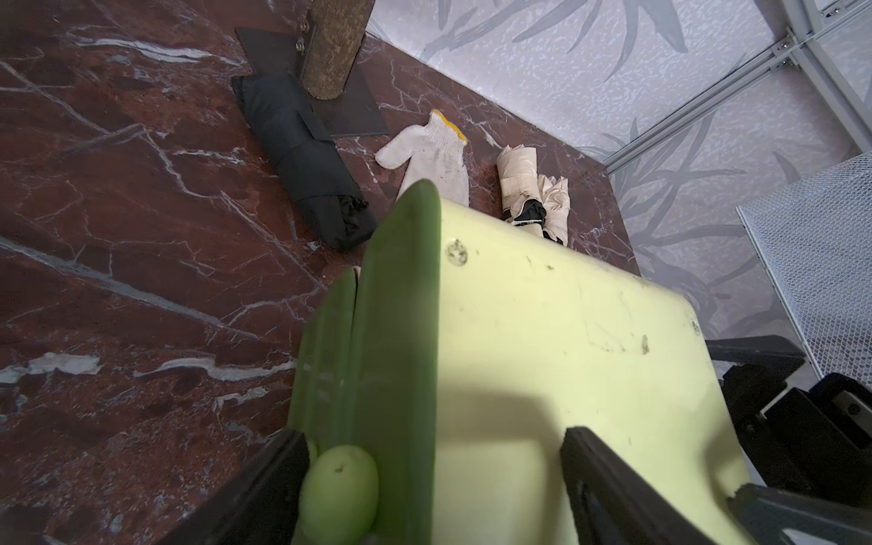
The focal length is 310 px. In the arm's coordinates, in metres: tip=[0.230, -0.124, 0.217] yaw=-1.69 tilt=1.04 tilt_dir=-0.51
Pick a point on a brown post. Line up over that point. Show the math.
Brown post: at (340, 17)
Where the gripper would land: (434, 443)
Error right in the image ≈ -0.044 m
Error up in the image ≈ 0.345 m
Image right, in the arm's axes = (cos(yaw), sin(yaw)) = (cos(-1.69), sin(-1.69)) = (-0.119, -0.993)
Image up, in the arm's axes = (-sin(yaw), cos(yaw)) = (0.993, -0.119)
Move = error right · image right + error up · image up = -0.044 · (-0.119, -0.993) + 0.345 · (0.993, -0.119) = (0.348, 0.003) m
Target = tip + move = (0.230, -0.124) + (0.348, 0.003) = (0.578, -0.121) m
Distance to move = √(0.348² + 0.003²) = 0.348 m
Lined up before the move (within 0.02 m)? 0.348 ≥ 0.02, so no
